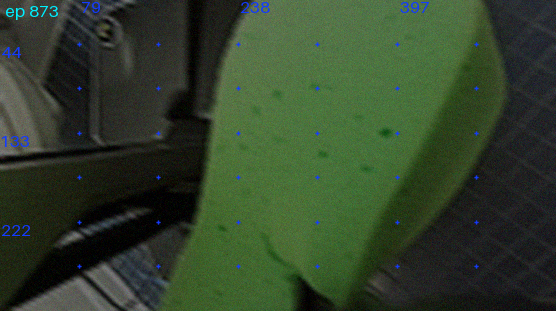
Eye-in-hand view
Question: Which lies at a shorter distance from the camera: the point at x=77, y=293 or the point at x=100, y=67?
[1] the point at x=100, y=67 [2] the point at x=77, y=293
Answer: 1

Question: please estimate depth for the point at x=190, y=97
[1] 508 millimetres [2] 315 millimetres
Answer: 1

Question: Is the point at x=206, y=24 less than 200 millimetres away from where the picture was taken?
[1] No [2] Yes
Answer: 1

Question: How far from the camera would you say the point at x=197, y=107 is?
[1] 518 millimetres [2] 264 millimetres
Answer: 1

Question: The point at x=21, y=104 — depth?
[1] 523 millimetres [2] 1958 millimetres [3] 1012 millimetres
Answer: 1

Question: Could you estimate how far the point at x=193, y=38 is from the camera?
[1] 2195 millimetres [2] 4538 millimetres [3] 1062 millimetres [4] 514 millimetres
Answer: 4

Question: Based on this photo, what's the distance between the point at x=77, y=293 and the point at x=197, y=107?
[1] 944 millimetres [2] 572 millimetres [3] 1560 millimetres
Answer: 1

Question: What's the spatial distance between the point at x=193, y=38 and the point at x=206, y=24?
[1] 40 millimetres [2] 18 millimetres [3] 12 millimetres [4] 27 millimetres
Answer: 1

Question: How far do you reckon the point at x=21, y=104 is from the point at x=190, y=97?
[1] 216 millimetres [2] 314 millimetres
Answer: 2

